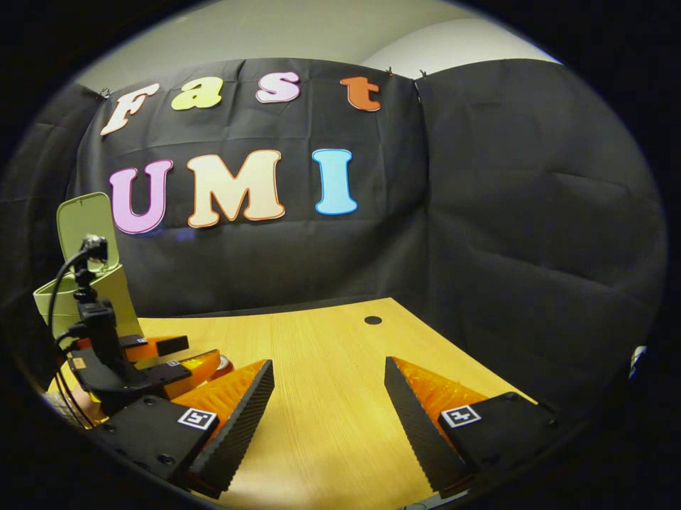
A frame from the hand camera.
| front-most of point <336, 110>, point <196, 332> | Point <196, 332>. |
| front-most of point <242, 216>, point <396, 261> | Point <242, 216>. |
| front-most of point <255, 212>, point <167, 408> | Point <167, 408>. |
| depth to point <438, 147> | 85 centimeters. |
